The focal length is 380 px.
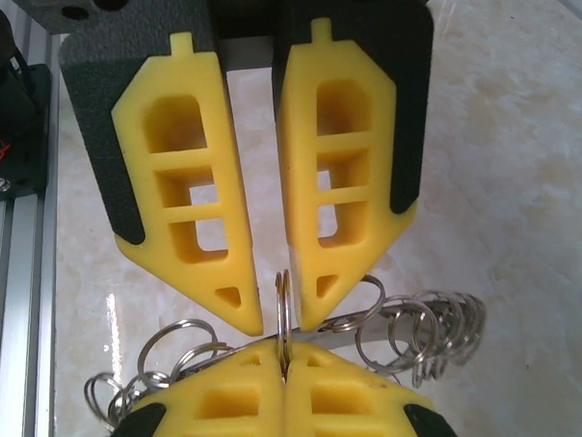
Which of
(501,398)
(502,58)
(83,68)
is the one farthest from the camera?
(502,58)

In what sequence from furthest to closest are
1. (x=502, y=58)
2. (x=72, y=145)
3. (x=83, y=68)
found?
(x=502, y=58) → (x=72, y=145) → (x=83, y=68)

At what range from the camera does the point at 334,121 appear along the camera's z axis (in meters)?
0.091

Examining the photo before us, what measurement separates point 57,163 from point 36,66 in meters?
0.167

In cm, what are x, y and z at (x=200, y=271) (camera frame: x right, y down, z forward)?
(-1.9, 1.1, 8.0)

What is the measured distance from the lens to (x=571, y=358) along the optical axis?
298 millimetres

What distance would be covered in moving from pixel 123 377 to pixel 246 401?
0.262m

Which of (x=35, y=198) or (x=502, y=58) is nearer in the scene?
(x=35, y=198)

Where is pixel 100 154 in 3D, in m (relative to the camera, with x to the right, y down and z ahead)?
(-0.036, -0.012, 0.070)

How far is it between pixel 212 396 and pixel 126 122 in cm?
5.3

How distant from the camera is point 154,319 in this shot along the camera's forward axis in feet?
1.019

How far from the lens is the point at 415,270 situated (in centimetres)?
33.6

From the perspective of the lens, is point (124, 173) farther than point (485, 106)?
No

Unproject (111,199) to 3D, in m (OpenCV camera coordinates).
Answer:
(-0.035, -0.004, 0.073)

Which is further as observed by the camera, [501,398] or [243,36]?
[501,398]

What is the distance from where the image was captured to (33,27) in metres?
0.521

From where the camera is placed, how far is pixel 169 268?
7.9 cm

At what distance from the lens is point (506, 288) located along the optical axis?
0.328 meters

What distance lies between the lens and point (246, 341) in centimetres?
30.3

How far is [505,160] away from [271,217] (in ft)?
0.840

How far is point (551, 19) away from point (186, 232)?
65.7 centimetres

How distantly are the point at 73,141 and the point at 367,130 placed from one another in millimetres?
426

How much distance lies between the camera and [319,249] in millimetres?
82
